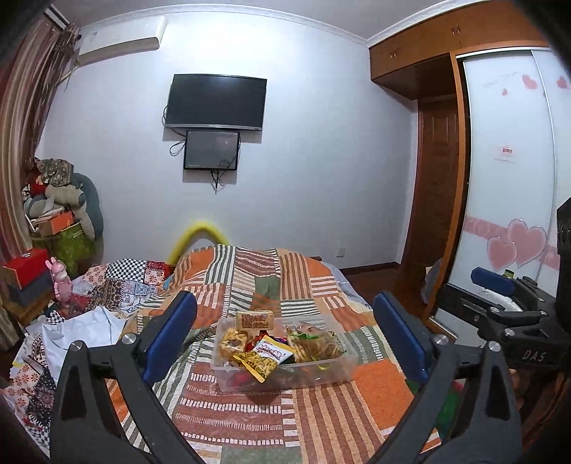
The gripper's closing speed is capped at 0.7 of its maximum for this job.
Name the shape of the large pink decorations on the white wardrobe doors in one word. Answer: Hearts
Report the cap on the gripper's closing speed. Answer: 0.7 of its maximum
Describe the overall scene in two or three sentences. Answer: A bedroom is seen past the dark jaws of a gripper, with a clear plastic bin of packaged items resting on a bed with a patterned cover. Two dark screens hang one above the other on the pale wall, with an air conditioner near the ceiling on the left. A wooden door and a white wardrobe stand on the right.
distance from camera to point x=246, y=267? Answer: Approx. 0.84 m
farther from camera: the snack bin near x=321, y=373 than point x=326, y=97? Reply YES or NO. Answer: NO
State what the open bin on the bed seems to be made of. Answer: Clear plastic
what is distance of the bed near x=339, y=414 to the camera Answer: Approx. 0.26 m
